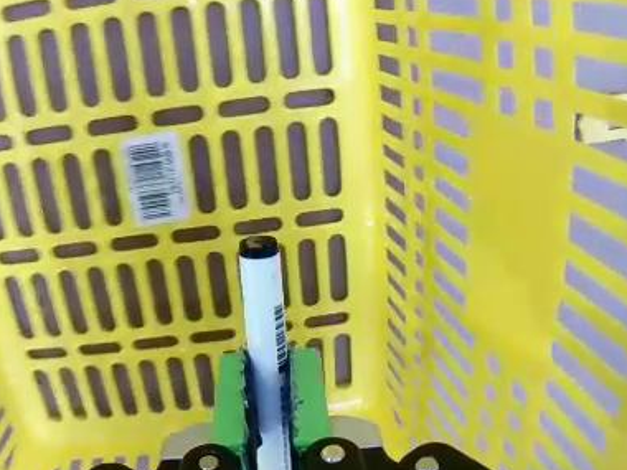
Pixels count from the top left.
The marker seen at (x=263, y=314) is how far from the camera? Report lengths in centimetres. 13.6 centimetres
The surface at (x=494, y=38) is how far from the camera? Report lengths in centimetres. 14.8 centimetres
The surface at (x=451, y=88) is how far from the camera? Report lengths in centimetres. 17.7 centimetres
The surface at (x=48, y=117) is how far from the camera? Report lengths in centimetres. 22.6 centimetres
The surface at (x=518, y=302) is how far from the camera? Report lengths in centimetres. 16.3 centimetres
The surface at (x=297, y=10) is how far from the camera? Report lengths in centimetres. 22.7 centimetres
